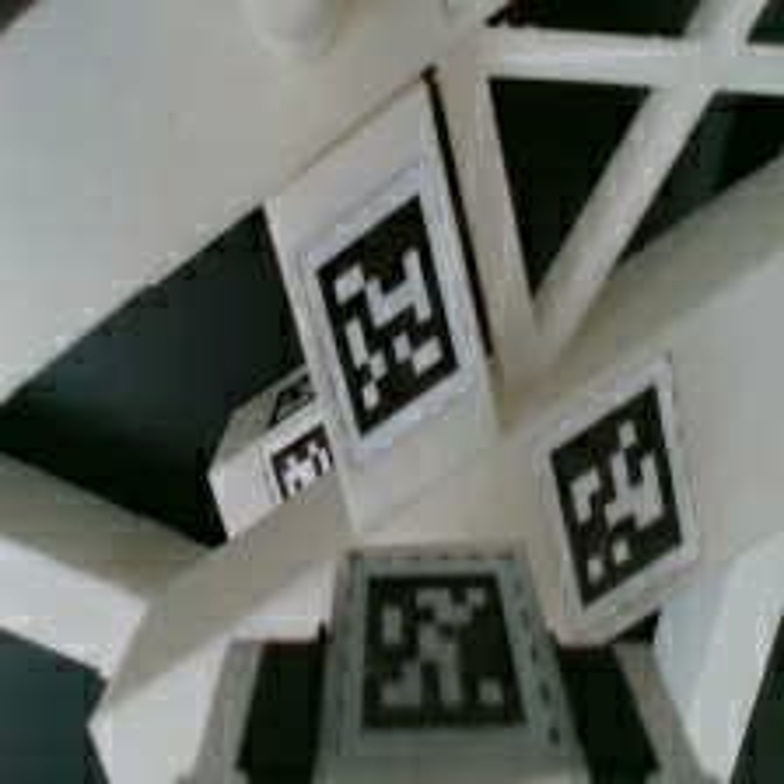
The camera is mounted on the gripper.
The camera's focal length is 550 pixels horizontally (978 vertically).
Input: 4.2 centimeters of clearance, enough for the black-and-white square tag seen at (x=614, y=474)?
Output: Yes
